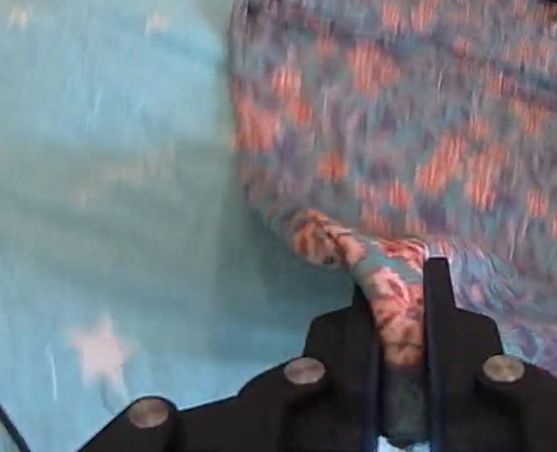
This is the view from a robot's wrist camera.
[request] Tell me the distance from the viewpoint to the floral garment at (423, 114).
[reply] Roughly 11.5 inches
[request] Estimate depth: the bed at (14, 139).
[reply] Roughly 8.7 inches
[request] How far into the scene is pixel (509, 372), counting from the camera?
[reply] Roughly 2.9 inches
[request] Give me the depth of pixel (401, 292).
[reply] Roughly 4.0 inches
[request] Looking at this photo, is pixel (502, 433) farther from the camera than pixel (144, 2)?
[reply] No
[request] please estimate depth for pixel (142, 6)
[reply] Roughly 11.6 inches
